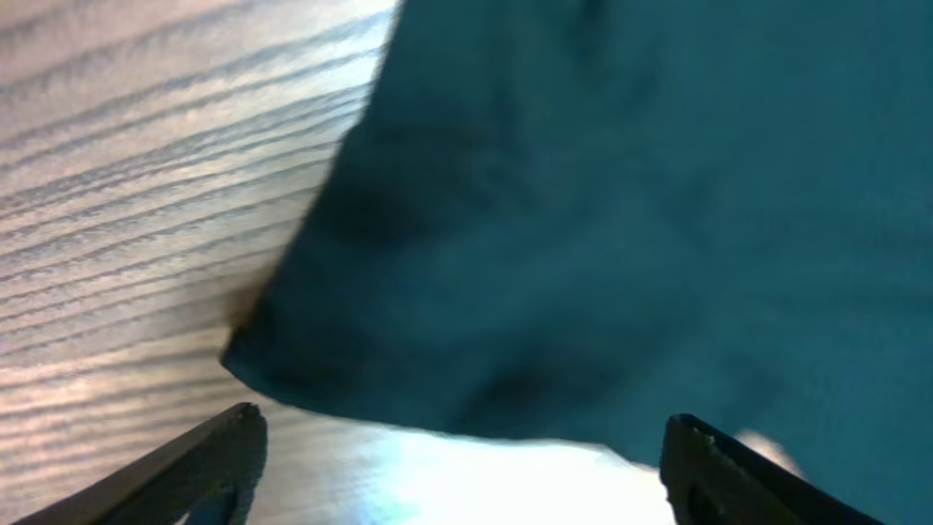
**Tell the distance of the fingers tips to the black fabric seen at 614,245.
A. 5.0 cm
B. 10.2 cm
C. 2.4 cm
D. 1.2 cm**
B. 10.2 cm

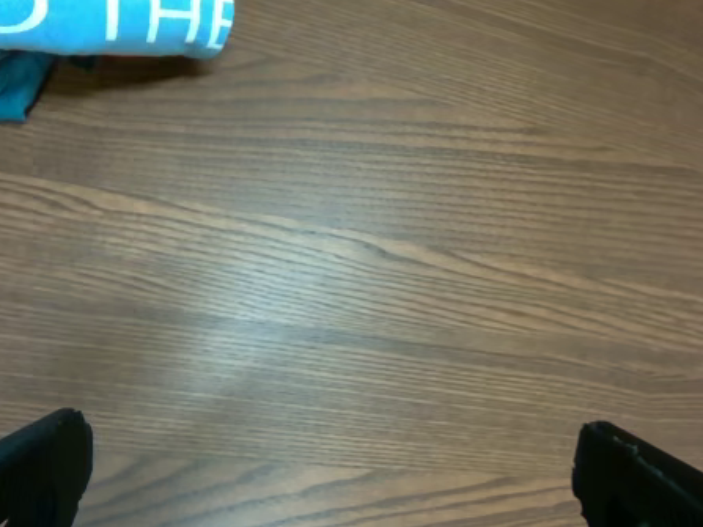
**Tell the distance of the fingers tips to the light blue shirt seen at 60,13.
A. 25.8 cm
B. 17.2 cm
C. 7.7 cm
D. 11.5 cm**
A. 25.8 cm

